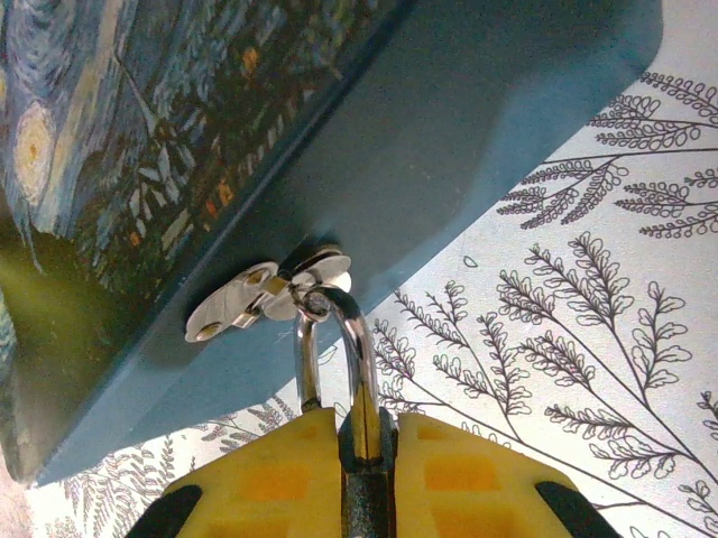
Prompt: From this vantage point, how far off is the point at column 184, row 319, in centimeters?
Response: 7.3cm from the camera.

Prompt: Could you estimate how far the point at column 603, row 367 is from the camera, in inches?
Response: 3.9in from the camera.

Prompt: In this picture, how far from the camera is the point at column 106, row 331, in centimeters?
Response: Estimated at 7.6cm.

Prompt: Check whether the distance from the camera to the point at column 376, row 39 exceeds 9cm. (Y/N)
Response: N.

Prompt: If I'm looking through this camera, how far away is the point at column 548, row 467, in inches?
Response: 2.6in from the camera.

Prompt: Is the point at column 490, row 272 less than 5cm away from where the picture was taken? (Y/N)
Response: N.

